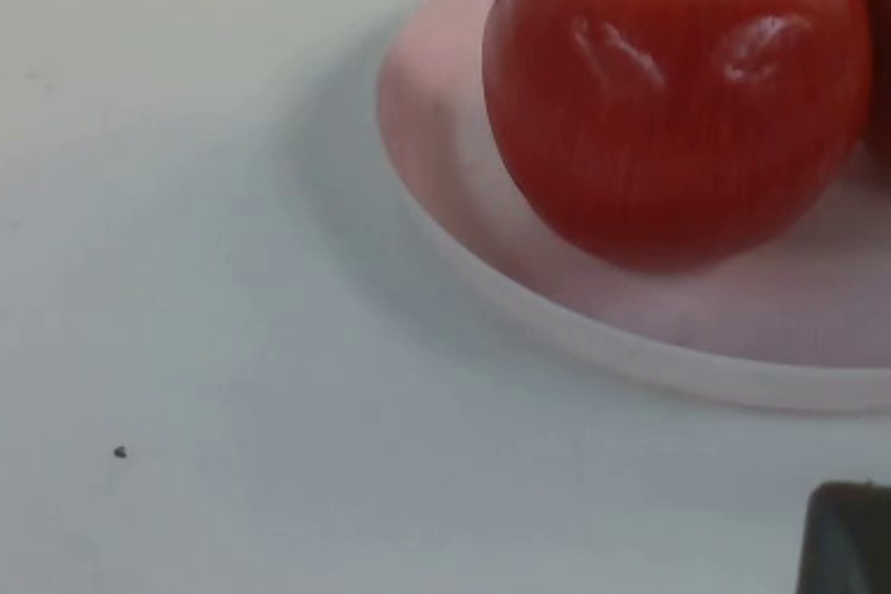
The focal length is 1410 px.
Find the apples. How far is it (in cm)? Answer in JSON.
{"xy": [672, 64], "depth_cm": 26.4}
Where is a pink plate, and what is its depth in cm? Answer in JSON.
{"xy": [735, 354], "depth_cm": 29.5}
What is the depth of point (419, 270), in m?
0.320
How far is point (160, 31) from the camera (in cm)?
39.9
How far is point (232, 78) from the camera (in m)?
0.380
